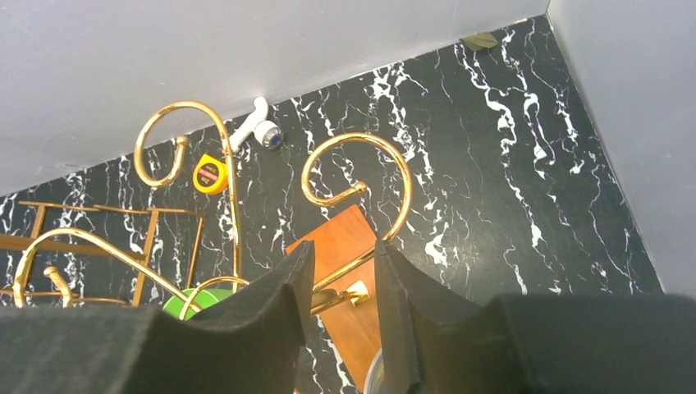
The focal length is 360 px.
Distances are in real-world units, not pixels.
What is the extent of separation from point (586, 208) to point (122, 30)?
593 millimetres

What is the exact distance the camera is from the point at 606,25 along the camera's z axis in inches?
15.28

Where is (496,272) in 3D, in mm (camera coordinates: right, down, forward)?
(188, 91, 452)

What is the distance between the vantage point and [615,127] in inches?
16.47

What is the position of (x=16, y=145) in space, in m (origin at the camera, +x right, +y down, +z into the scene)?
(-0.515, -0.085, 0.547)

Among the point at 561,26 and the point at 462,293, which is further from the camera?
the point at 561,26

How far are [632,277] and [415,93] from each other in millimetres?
360

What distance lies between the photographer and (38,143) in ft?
1.81

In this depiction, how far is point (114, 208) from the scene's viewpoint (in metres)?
0.61

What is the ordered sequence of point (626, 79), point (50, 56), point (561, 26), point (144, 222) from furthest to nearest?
point (144, 222), point (561, 26), point (50, 56), point (626, 79)

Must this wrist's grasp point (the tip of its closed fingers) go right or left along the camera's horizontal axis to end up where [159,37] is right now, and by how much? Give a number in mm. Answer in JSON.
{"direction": "left", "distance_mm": 223}

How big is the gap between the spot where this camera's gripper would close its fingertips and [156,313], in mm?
117

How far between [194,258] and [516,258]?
46.9cm

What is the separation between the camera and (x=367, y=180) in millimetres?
518

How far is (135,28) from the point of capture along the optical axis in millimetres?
401

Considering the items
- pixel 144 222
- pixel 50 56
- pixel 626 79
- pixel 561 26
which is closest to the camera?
pixel 626 79

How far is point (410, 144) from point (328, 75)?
17.2cm

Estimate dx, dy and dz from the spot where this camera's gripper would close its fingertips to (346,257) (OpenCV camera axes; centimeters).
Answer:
(-0.1, 5.8, 33.3)

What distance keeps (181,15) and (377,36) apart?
251 mm

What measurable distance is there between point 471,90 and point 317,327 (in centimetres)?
39.9

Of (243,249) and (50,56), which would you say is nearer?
(50,56)

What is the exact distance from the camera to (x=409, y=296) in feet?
0.28

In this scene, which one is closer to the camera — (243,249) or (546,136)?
(546,136)

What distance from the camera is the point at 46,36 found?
386 mm

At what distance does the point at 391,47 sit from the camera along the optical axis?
528mm

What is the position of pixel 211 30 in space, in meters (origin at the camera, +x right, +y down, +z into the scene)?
(-0.167, -0.206, 0.428)

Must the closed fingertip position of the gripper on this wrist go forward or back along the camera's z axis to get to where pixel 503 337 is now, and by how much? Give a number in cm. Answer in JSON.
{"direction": "back", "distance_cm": 11.6}
